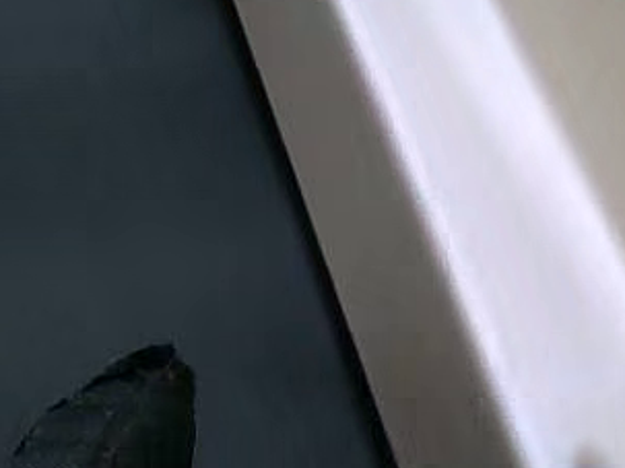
1. i need the depth for pixel (580, 213)
Measure in metres. Just the number.
0.173
2. What's the distance between pixel (529, 269) and pixel (318, 427)? Measure in metres. Just the number.
0.059
3. How far is pixel (298, 229) from pixel (333, 312)? Measure in metres. Just the number.
0.017
4. Pixel (529, 269) or pixel (333, 312), farther from camera?
pixel (529, 269)
5. I'm trying to tell which is farther from the camera, pixel (314, 291) or pixel (428, 299).
pixel (314, 291)
6. Depth to pixel (298, 229), please. Measure in metres. Just the number.
0.145
7. From the camera, how far is pixel (318, 427)? Measure in metres. Just the number.
0.125
